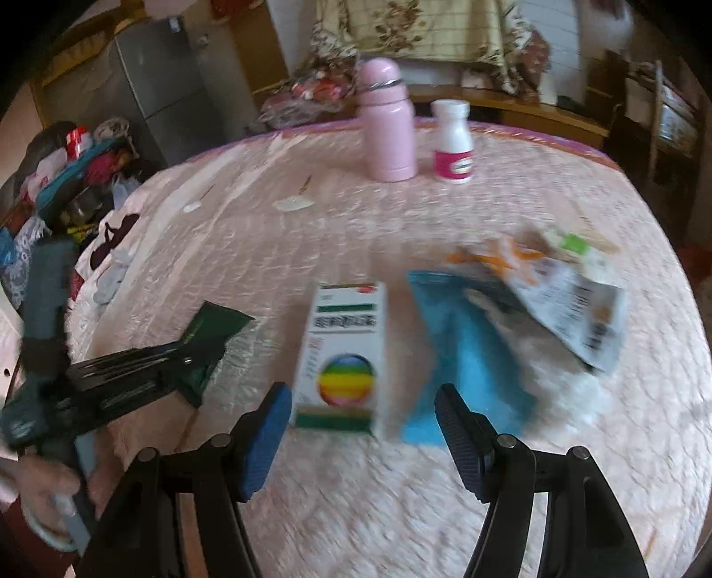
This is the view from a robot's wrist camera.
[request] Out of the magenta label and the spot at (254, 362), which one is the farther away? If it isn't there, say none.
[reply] The magenta label
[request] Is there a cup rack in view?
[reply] No
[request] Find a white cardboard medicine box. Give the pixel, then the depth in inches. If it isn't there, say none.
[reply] (345, 351), 6.2 inches
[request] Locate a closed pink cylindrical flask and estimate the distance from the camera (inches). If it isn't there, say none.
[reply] (387, 129), 10.3 inches
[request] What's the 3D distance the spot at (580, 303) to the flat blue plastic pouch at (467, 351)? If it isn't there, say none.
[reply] 3.3 inches
